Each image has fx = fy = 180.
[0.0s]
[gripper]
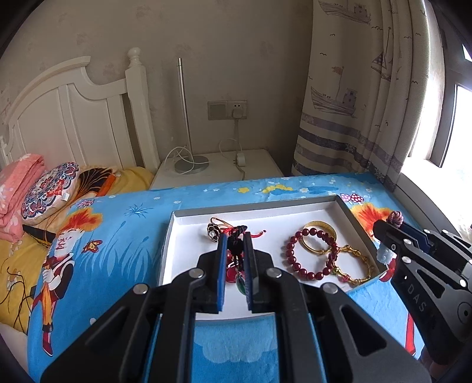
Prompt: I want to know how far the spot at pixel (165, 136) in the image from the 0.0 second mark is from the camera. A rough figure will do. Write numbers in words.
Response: Seven hundred eighty-one millimetres

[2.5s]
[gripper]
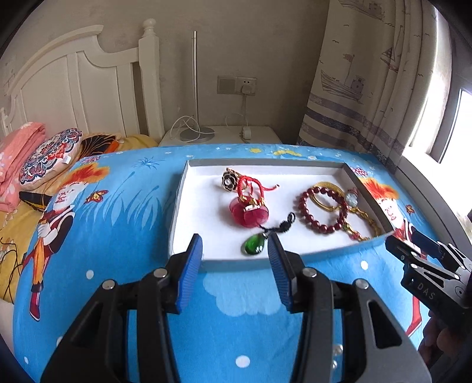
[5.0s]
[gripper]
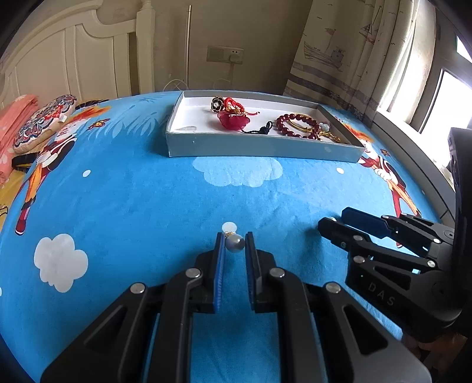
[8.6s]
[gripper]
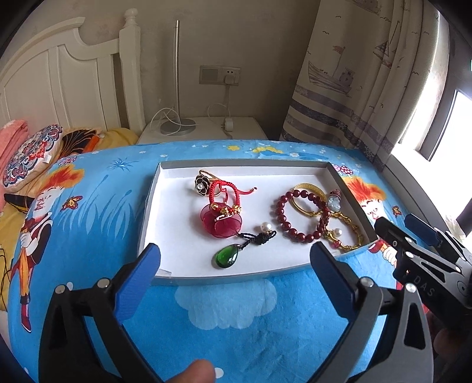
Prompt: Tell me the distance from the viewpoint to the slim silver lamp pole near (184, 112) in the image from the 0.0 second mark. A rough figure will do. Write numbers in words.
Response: Six hundred fifty-one millimetres

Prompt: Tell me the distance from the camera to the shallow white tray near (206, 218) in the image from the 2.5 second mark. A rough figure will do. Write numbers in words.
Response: Two hundred twenty-seven millimetres

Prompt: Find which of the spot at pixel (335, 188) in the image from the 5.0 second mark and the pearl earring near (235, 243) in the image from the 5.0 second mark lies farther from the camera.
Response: The spot at pixel (335, 188) in the image from the 5.0 second mark

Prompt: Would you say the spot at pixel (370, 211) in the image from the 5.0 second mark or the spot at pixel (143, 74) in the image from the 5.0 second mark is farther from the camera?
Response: The spot at pixel (143, 74) in the image from the 5.0 second mark

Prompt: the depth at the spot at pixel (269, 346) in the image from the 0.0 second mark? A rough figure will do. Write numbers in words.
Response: One hundred forty-one millimetres

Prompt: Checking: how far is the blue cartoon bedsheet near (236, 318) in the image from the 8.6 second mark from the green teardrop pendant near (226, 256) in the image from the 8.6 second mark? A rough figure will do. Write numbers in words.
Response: Sixty-seven millimetres

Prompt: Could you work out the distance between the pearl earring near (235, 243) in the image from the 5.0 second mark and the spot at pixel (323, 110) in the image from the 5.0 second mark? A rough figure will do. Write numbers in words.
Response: Three hundred forty-eight millimetres

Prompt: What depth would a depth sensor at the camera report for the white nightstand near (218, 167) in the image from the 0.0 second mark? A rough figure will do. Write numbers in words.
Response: Seven hundred thirty-eight millimetres

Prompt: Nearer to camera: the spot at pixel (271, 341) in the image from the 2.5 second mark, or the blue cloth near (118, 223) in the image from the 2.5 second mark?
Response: The spot at pixel (271, 341) in the image from the 2.5 second mark

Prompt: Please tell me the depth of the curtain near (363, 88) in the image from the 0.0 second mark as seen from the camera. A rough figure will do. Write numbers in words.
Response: Three hundred ninety-six millimetres

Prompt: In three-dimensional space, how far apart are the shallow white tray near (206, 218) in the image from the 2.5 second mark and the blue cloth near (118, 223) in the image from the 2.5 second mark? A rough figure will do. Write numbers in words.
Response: One hundred twenty-five millimetres

